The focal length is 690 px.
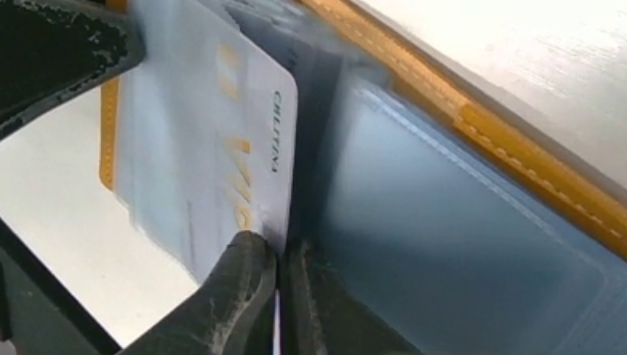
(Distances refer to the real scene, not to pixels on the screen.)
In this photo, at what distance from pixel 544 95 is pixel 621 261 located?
0.03 meters

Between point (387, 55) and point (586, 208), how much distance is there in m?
0.04

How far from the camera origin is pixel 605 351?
115mm

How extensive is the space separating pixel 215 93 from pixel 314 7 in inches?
1.31

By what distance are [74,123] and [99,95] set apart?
1.10 inches

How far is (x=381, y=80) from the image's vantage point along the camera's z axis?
0.420 ft

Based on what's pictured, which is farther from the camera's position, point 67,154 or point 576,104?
point 67,154

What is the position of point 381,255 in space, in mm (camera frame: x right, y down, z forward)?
(14, 15, 140)

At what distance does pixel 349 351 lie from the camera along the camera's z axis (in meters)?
0.08

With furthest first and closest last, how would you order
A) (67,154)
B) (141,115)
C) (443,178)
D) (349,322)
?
(67,154) → (141,115) → (443,178) → (349,322)

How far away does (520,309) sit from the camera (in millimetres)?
123

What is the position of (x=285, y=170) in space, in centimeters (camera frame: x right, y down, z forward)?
(-0.6, -0.2, 14.0)

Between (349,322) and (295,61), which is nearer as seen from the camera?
(349,322)

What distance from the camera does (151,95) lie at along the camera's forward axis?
0.18m

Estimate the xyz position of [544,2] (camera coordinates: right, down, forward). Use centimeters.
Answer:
(3.5, -2.7, 10.7)

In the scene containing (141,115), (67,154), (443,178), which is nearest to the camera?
(443,178)

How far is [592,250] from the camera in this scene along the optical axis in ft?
0.36

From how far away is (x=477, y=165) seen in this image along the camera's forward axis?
0.12 m

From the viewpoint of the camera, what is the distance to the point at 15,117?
15.8cm

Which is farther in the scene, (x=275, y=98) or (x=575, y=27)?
(x=275, y=98)

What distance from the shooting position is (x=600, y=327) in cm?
11.4
